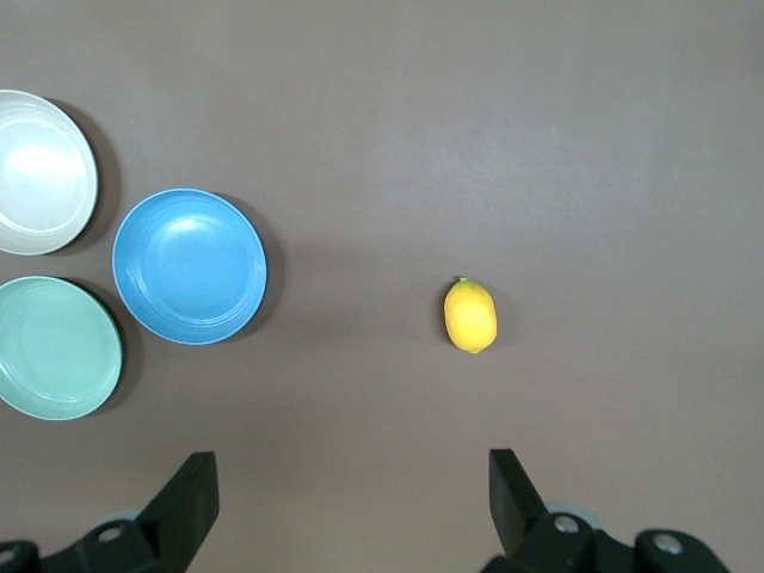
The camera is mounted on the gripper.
How far must the end effector move forward until its tips are level with the lemon?
37.5 centimetres.
Figure out whether the lemon lies left or right of the hand.
Right.
